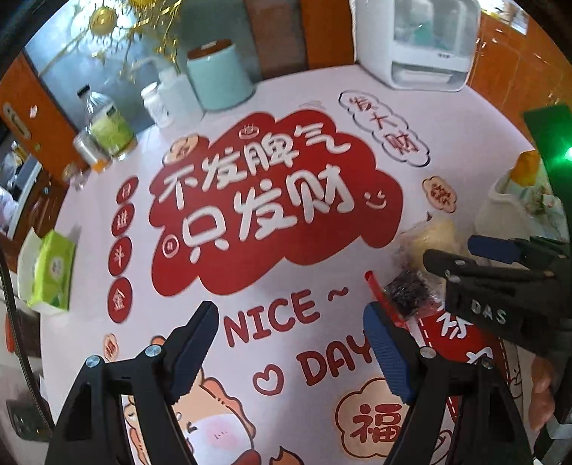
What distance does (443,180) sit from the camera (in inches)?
9.88

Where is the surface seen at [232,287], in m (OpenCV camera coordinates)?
(-0.054, 0.055, 0.225)

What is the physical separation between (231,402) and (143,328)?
0.437ft

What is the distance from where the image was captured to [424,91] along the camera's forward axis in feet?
1.194

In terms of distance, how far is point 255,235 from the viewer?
0.250 m

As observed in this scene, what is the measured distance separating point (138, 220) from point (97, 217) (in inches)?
5.24

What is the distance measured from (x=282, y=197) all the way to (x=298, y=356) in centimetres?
17.5

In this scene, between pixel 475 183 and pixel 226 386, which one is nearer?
pixel 226 386

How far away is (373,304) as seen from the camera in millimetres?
108

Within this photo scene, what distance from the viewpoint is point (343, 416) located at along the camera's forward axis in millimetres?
151

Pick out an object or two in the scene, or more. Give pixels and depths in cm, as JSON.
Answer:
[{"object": "yellow packet", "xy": [432, 235], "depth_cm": 19.0}, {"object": "dark snack", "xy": [408, 293], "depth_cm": 17.9}]

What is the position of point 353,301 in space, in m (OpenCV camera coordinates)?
(0.063, 0.064, 0.201)

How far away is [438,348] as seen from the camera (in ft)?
0.537

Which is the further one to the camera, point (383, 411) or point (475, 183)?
point (475, 183)

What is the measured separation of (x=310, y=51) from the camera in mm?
422

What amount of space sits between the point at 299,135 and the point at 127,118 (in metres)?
0.421

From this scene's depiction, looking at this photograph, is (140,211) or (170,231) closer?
(170,231)

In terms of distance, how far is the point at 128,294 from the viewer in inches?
9.38
